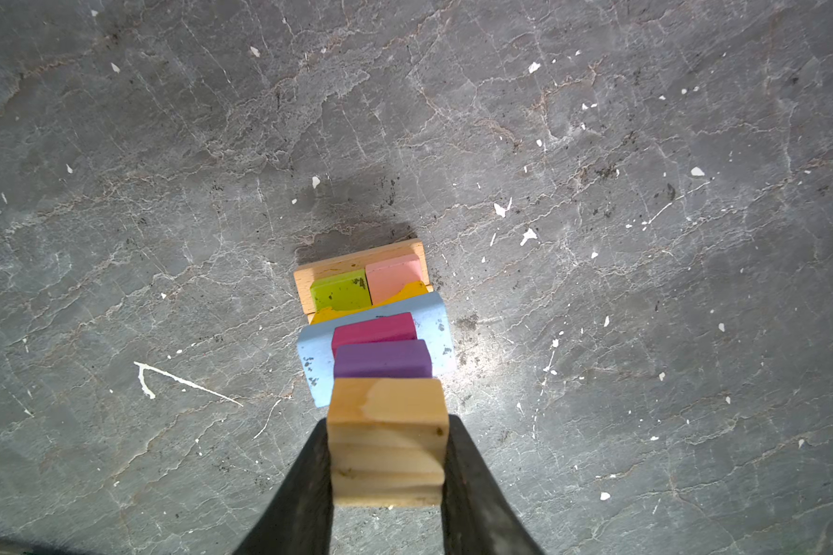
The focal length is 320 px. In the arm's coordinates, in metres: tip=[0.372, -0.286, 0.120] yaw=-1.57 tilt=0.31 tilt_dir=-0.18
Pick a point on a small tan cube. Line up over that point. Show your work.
Small tan cube: at (385, 460)
Where the gripper would land: (386, 440)
Error right in the image ≈ -0.001 m
Error up in the image ≈ 0.006 m, after correcting for the viewing angle (in raw pixels, the point is below the landing spot)
Image right, in the arm's axes = (cos(yaw), sin(yaw)) = (cos(-1.57), sin(-1.57)) = (0.001, -1.000)
Image up, in the arm's axes = (-sin(yaw), cos(yaw)) = (1.000, 0.001)
Move = error right * image right + error up * image up = -0.001 * (0.001, -1.000) + 0.006 * (1.000, 0.001) = (0.006, 0.001) m
Goal = tip + move = (0.372, -0.286) + (0.006, 0.001) = (0.378, -0.285) m
Length of the move = sqrt(0.006^2 + 0.001^2) = 0.006 m
Lined up already (within 0.02 m)? 0.006 < 0.02, so yes
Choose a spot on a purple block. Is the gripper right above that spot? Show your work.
Purple block: at (382, 358)
Where the gripper would land: (386, 440)
Error right in the image ≈ -0.001 m
Error up in the image ≈ 0.021 m
Image right, in the arm's axes = (cos(yaw), sin(yaw)) = (cos(-1.57), sin(-1.57)) = (0.001, -1.000)
Image up, in the arm's axes = (-sin(yaw), cos(yaw)) = (1.000, 0.001)
Move = error right * image right + error up * image up = -0.001 * (0.001, -1.000) + 0.021 * (1.000, 0.001) = (0.021, 0.001) m
Goal = tip + move = (0.372, -0.286) + (0.021, 0.001) = (0.393, -0.285) m
Length of the move = sqrt(0.021^2 + 0.001^2) = 0.021 m
Lined up (within 0.02 m)? 0.021 >= 0.02, so no
